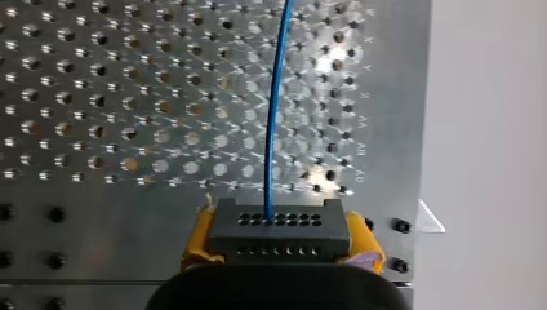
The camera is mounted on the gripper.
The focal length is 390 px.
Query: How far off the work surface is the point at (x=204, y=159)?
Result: 33 mm.
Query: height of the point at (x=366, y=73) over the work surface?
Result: 24 mm.
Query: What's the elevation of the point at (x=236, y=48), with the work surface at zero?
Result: 28 mm.
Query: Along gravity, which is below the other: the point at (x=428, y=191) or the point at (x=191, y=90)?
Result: The point at (x=428, y=191).
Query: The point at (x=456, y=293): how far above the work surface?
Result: 0 mm.
